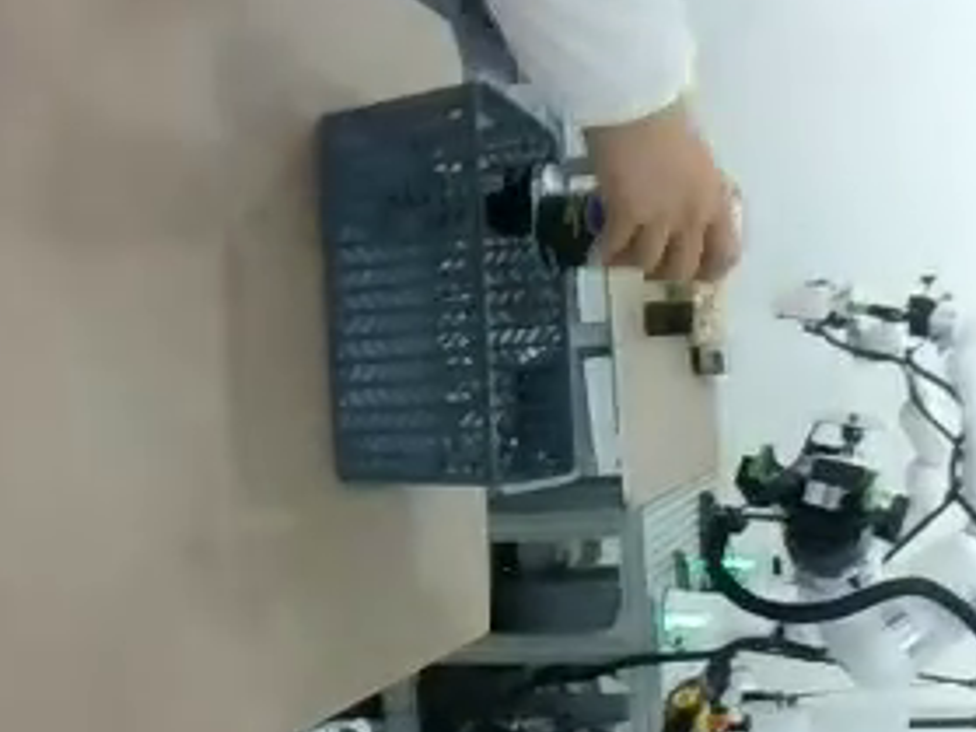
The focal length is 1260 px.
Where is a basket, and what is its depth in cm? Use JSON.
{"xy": [449, 309], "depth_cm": 87.4}
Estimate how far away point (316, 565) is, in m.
0.895
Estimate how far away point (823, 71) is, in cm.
403.8
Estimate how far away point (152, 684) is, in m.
0.704
